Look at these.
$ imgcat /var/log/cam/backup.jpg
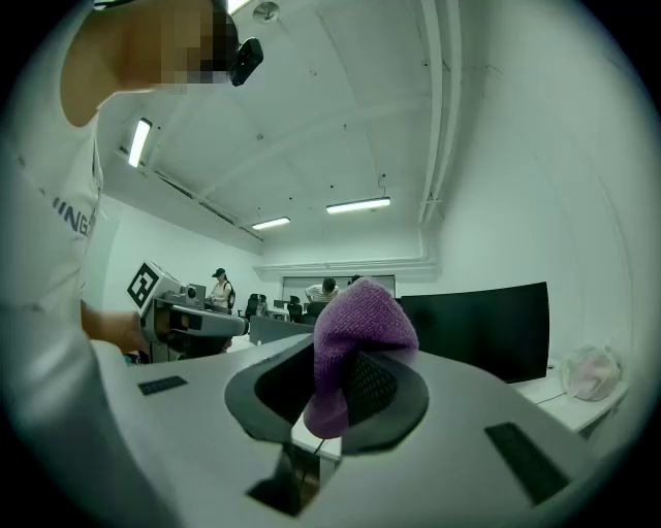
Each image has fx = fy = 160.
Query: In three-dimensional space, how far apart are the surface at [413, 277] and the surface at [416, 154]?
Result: ~2.73 meters
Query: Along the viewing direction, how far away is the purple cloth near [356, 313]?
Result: ~0.07 meters
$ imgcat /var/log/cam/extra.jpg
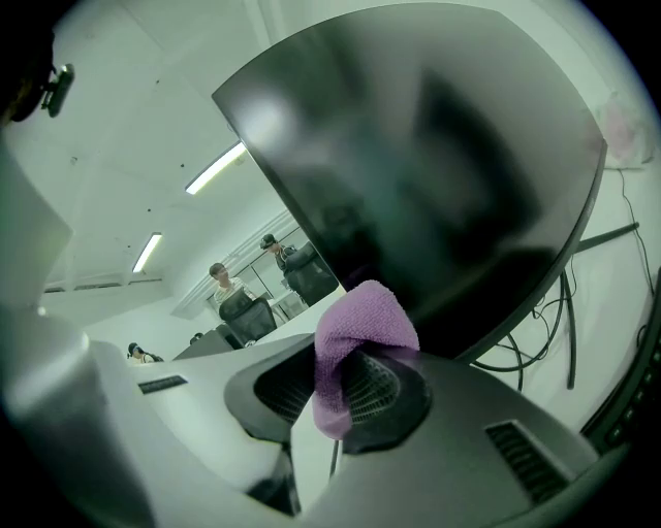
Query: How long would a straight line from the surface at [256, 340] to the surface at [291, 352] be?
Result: ~1.31 meters
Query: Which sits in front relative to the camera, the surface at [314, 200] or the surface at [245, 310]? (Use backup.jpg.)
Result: The surface at [314, 200]
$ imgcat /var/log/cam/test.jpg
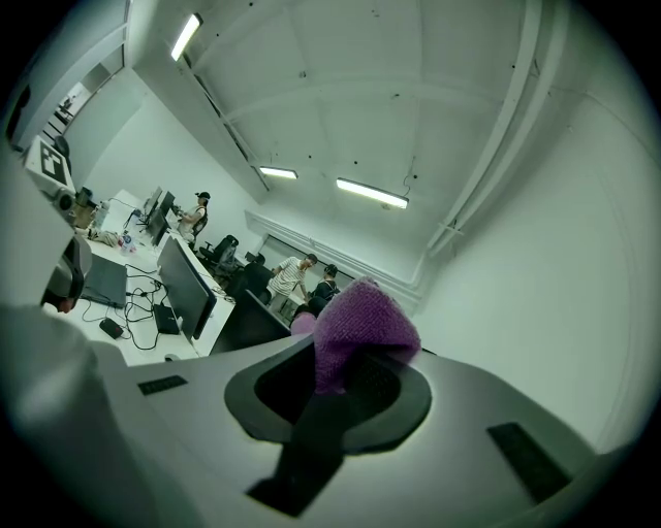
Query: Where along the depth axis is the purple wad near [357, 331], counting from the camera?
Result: ~0.08 meters
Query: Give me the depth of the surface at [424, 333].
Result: ~2.11 meters
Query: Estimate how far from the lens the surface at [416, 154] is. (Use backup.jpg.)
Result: ~2.13 meters
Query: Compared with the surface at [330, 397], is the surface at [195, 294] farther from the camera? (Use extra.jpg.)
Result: Yes
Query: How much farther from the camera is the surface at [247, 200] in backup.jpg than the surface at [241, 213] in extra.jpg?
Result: 0.56 meters
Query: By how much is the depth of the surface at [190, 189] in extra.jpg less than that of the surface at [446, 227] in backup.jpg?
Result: 0.95 meters
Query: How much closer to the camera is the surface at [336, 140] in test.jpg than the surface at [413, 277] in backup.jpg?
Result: 1.25 meters
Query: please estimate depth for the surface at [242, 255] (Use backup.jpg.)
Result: ~4.85 meters
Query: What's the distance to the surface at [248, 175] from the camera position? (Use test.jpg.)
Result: ~4.28 meters
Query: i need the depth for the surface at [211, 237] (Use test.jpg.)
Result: ~3.94 meters
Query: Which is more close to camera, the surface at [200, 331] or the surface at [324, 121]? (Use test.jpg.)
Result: The surface at [200, 331]
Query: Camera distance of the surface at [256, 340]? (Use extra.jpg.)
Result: ~1.10 meters
